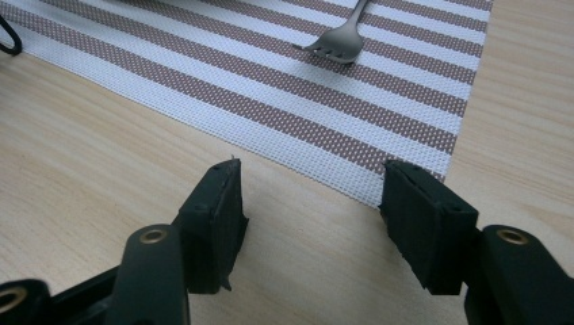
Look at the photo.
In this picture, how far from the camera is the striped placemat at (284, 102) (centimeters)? Somewhere near 13.8 centimeters.
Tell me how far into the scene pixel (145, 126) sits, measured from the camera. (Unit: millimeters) Somewhere near 133 millimeters.
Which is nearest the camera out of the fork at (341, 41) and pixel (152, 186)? Pixel (152, 186) sits closer.
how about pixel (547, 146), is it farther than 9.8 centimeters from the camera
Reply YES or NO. YES
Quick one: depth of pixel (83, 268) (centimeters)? About 10.1 centimeters.
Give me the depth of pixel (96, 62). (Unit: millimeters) Its depth is about 155 millimeters.
